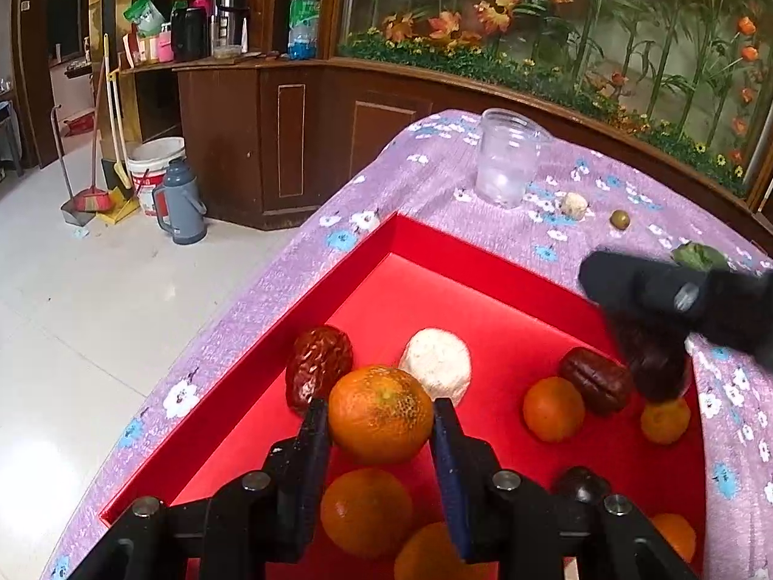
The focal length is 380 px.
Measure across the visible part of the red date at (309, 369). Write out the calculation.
Physical size ≈ 4.0 cm
Endpoints: (285, 398), (343, 332)
Size in the image = √((343 - 285)² + (398 - 332)²) = 88 px
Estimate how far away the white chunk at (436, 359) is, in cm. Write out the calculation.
Physical size ≈ 3.4 cm
Endpoints: (411, 337), (467, 387)
Size in the image = √((467 - 411)² + (387 - 337)²) = 75 px
Distance = focal length · physical size / size in the image = 380 · 3.4 / 75 = 17.2 cm
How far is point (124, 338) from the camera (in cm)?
107.2
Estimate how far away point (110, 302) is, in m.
1.17
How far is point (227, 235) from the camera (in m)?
1.51
